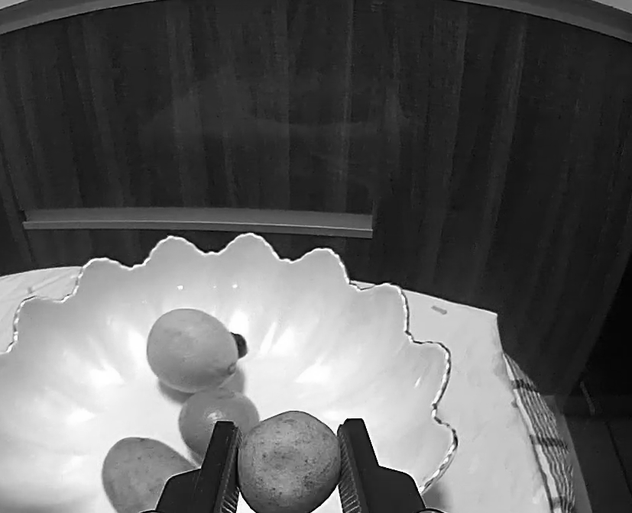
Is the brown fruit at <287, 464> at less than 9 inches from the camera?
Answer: yep
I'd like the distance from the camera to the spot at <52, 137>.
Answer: about 24.6 inches
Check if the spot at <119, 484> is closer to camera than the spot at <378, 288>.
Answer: yep
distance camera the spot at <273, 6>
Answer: about 20.6 inches
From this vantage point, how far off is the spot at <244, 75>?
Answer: about 22.5 inches
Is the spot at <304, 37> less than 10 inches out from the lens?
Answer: nope
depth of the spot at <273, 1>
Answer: about 20.4 inches
